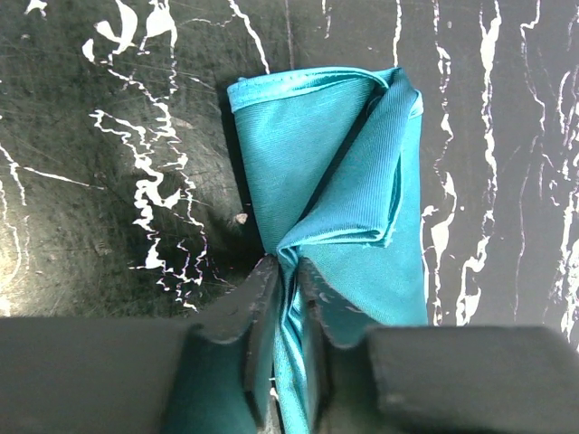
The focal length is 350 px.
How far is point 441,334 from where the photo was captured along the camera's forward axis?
0.104 feet

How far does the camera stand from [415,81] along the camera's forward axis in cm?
17.3

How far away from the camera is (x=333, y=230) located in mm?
127

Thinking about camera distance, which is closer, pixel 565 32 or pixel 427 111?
pixel 427 111

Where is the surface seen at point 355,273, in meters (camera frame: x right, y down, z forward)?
(0.029, 0.024, 0.159)

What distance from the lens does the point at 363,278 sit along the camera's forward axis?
16.2 centimetres

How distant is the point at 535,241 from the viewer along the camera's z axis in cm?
25.3

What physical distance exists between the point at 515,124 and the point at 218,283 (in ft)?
0.67

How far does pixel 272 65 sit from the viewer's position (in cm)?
13.7

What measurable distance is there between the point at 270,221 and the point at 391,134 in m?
0.06

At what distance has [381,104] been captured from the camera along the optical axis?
139 millimetres

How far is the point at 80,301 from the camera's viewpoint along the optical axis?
0.395 feet

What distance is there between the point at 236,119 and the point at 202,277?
62mm

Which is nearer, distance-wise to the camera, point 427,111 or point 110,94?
point 110,94

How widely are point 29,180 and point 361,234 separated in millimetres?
110

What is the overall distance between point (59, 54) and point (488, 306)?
267 mm

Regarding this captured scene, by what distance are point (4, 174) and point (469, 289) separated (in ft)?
0.79

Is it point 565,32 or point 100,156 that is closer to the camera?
point 100,156

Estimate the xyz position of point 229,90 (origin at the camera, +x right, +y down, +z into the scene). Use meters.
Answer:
(-0.021, -0.045, 0.122)

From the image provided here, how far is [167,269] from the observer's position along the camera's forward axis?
0.435 feet

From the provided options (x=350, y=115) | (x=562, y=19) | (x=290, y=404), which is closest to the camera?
(x=350, y=115)

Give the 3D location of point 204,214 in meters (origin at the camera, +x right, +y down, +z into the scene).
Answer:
(-0.033, -0.002, 0.136)

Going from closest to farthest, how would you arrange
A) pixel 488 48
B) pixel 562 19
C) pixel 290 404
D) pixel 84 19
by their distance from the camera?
1. pixel 84 19
2. pixel 290 404
3. pixel 488 48
4. pixel 562 19
